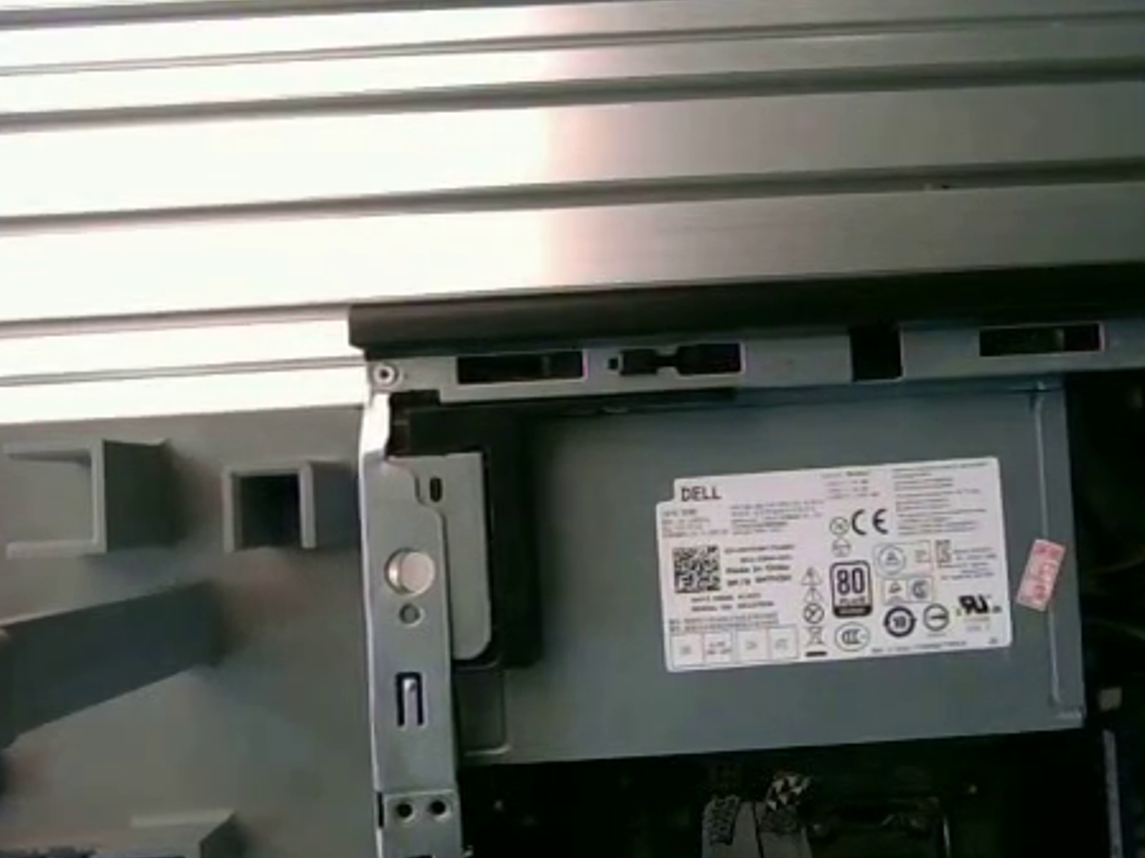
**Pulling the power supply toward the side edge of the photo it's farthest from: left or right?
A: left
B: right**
A

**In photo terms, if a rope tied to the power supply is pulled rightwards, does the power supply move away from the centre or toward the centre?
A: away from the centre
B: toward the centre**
A

